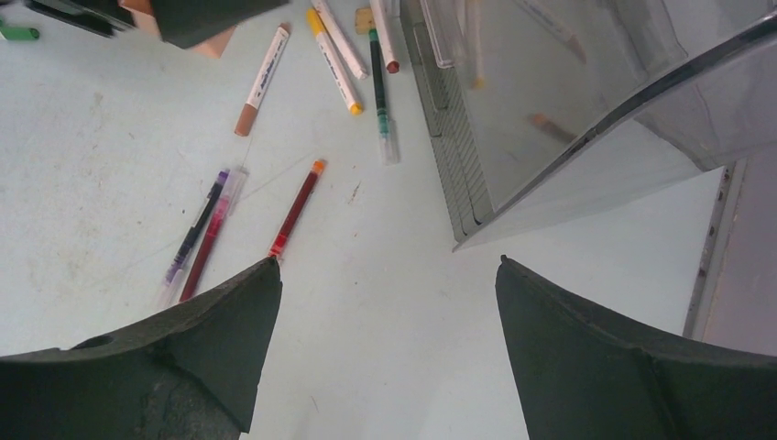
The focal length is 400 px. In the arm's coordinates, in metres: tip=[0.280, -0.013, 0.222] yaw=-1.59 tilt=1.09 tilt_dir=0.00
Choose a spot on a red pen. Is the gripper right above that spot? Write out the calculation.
Red pen: at (233, 183)
Going straight down, the gripper lands at: (395, 285)
Offset right in the image ≈ -0.154 m
Offset up in the image ≈ 0.094 m
Image right, in the arm's axes = (cos(yaw), sin(yaw)) = (cos(-1.59), sin(-1.59)) = (-0.019, -1.000)
Image up, in the arm's axes = (-sin(yaw), cos(yaw)) = (1.000, -0.019)
Move = offset right * image right + offset up * image up = -0.154 * (-0.019, -1.000) + 0.094 * (1.000, -0.019) = (0.097, 0.152) m
Goal = tip + move = (0.280, -0.013) + (0.097, 0.152) = (0.377, 0.139) m
Distance to move = sqrt(0.097^2 + 0.152^2) = 0.180 m
Lined up (within 0.02 m)? 0.180 >= 0.02, so no
